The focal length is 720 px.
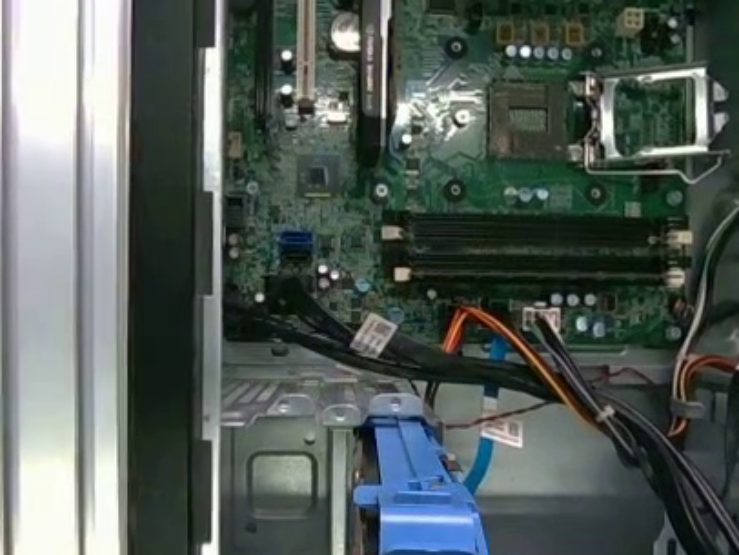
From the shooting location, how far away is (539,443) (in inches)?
15.63

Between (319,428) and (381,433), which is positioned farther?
(319,428)

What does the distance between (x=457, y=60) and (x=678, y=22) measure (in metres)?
0.12

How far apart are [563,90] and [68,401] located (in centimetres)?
31.1

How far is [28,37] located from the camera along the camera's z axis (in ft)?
1.29

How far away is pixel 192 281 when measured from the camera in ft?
0.71

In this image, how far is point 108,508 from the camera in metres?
0.38

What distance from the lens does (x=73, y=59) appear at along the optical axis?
394mm

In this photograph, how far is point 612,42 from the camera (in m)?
0.39

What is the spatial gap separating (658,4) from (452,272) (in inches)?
7.26

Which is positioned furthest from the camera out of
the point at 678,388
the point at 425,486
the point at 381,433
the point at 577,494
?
the point at 577,494

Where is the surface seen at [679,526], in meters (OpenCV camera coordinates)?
(0.125, 0.100, 0.284)

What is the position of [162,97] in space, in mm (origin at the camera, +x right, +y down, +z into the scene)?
(-62, -54, 219)

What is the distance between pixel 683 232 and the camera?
37.0cm

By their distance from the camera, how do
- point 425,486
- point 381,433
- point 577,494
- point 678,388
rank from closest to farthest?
point 425,486, point 381,433, point 678,388, point 577,494

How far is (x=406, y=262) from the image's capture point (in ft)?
1.19

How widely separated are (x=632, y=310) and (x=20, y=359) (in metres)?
0.33

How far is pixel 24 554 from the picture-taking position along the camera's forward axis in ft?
1.24

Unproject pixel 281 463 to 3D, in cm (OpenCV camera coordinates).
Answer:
(-4.8, 10.0, 38.4)

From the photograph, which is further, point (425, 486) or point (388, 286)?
point (388, 286)

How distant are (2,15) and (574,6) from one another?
0.31 m

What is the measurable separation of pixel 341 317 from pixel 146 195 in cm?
17.2

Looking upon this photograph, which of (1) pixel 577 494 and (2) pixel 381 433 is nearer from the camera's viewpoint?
(2) pixel 381 433
